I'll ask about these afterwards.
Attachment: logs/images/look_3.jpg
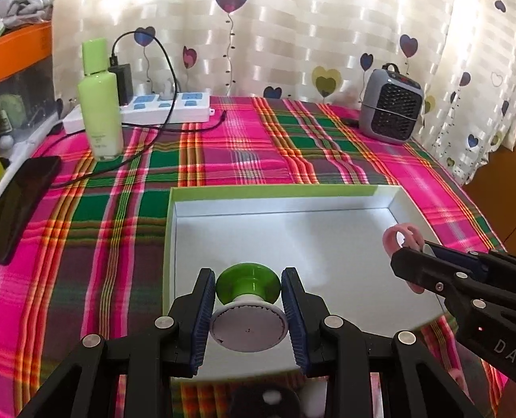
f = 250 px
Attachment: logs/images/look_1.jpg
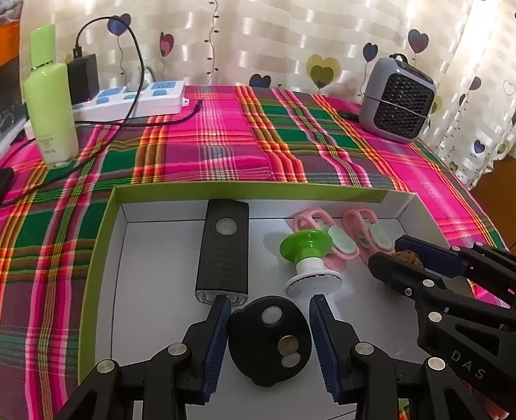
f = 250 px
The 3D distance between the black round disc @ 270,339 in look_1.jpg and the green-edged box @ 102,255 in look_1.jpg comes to 10 centimetres.
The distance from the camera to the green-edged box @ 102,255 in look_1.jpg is 11 centimetres.
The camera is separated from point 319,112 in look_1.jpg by 36 centimetres.
